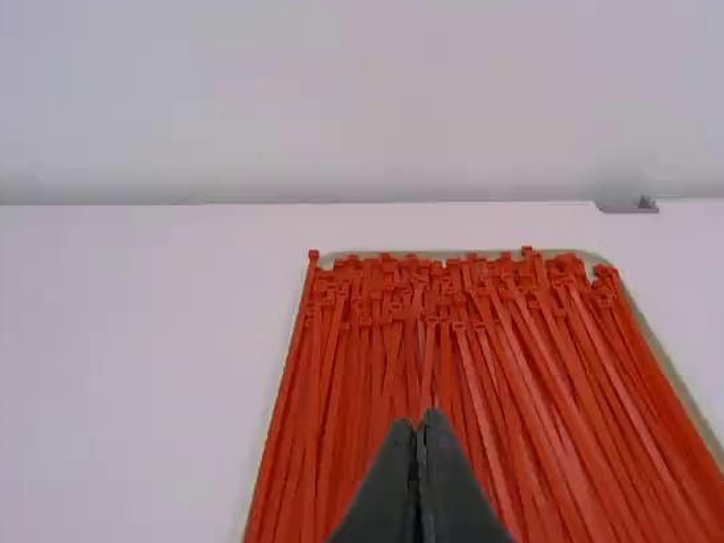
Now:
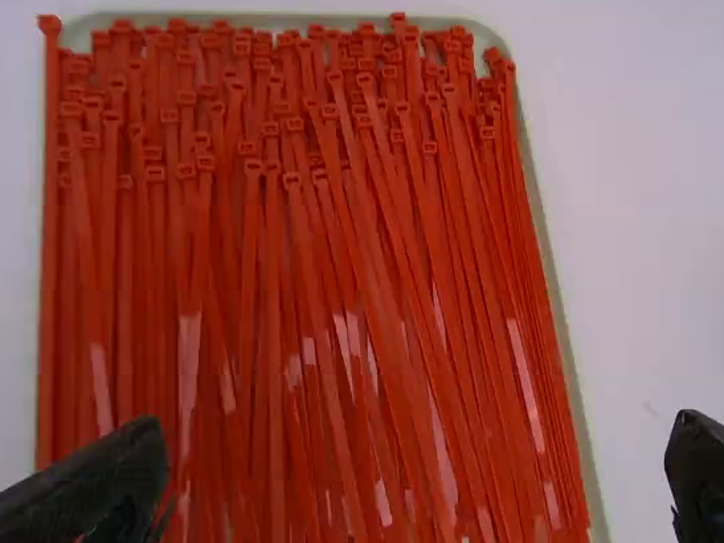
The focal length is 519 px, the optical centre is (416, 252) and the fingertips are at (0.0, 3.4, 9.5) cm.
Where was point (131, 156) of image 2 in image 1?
[351, 314]
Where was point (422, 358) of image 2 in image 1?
[569, 433]
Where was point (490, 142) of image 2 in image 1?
[607, 308]
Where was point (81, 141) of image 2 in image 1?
[322, 302]
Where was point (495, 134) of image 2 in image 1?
[610, 304]
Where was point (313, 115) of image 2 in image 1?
[472, 294]
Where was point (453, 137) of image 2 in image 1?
[577, 305]
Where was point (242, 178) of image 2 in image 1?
[424, 326]
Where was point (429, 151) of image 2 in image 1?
[559, 314]
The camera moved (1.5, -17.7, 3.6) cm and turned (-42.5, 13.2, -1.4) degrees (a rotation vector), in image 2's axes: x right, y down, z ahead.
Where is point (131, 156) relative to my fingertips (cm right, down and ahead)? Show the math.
Match in image 1: (351, 314)
Lens distortion: small
With the camera's turn undone = (351, 314) rotated by (42.5, -13.2, 1.4) degrees = (190, -139)
Shift in y = -139 - 156 = -295 px
Pixels from centre = -139 - 252 = -391 px
Depth = (focal length * move down - pixels from centre * move ahead) / shift = (519 * (-17.7) - (-391) * 3.6) / (-295) = (-9186.3 - (-1407.6)) / (-295) = -7778.7 / (-295) = 26.4 cm
Right of the camera ~ -14.7 cm
Down from the camera ~ -4.9 cm
Offset = (right, down, depth) - fingertips = (-14.7, -4.9, 26.4) - (0.0, 3.4, 9.5) = (-14.7, -8.3, 16.9) cm
Between the fingers? no
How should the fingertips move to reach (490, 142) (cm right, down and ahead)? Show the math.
Match in image 1: (607, 308)
Lens distortion: small
With the camera's turn undone = (607, 308) rotated by (42.5, -13.2, 1.4) degrees = (505, -117)
Shift in y = -117 - 142 = -259 px
Pixels from centre = -117 - 252 = -369 px
Depth = (focal length * move down - pixels from centre * move ahead) / shift = (519 * (-17.7) - (-369) * 3.6) / (-259) = (-9186.3 - (-1328.4)) / (-259) = -7857.9 / (-259) = 30.3 cm
Right of the camera = (x - centre x) * depth / focal length = (490 - 416) * 30.3 / 519 = 4.3 cm
Down from the camera = (y - centre y) * depth / focal length = (142 - 252) * 30.3 / 519 = -6.4 cm
Offset = (right, down, depth) - fingertips = (4.3, -6.4, 30.3) - (0.0, 3.4, 9.5) = (4.3, -9.8, 20.8) cm
Between the fingers? no
